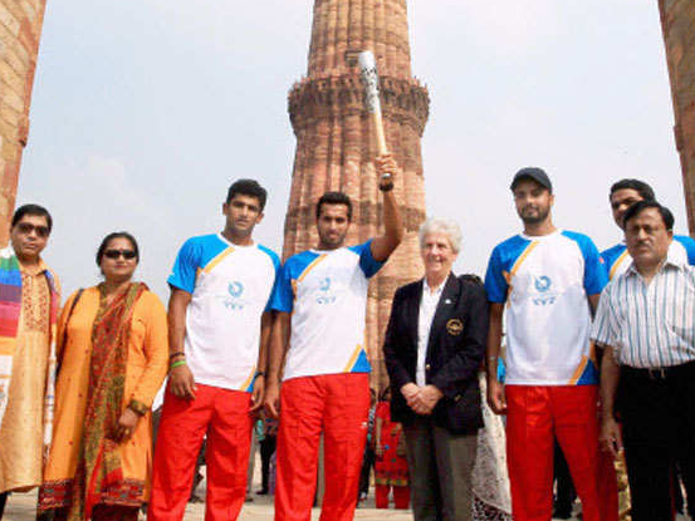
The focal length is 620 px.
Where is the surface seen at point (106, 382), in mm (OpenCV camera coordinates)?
(-1113, 562, 2835)

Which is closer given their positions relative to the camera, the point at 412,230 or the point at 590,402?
the point at 590,402

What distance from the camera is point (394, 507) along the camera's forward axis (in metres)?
7.49

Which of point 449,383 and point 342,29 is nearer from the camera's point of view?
point 449,383

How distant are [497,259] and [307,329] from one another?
0.95 meters

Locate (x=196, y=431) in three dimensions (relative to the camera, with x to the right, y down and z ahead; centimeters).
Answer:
(-67, 76, 274)

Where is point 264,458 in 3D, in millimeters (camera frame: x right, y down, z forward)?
(-1131, 2709, 8398)

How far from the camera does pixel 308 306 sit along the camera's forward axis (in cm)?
289

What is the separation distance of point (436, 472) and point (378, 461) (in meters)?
4.26

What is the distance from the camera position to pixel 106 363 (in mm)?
2858

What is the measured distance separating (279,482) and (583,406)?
133 cm

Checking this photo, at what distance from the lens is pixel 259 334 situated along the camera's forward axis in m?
2.95

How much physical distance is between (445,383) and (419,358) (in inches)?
7.9

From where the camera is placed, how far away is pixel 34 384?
9.30 feet

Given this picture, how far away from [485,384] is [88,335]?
1.97m

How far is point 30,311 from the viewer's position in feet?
9.53

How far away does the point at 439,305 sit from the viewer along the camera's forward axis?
2.83 m

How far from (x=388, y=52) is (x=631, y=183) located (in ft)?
55.4

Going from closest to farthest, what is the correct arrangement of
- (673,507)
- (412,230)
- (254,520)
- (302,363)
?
(673,507) < (302,363) < (254,520) < (412,230)

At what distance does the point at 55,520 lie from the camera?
2.72 m

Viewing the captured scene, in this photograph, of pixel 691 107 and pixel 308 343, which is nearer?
pixel 308 343

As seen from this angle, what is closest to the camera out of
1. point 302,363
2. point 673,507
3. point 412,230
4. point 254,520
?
point 673,507

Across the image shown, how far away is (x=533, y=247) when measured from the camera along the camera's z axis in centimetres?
286
